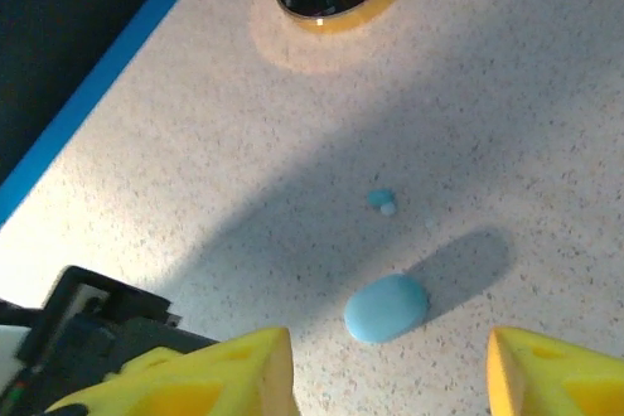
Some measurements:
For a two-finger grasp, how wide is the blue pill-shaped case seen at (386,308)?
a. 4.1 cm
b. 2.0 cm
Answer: a.
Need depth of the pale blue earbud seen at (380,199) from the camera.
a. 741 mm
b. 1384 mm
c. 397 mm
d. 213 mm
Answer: c.
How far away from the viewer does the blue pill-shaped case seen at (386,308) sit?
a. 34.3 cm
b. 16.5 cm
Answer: a.
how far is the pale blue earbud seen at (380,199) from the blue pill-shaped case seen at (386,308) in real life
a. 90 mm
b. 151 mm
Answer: a.
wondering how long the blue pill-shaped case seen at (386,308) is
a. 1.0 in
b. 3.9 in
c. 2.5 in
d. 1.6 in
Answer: c.
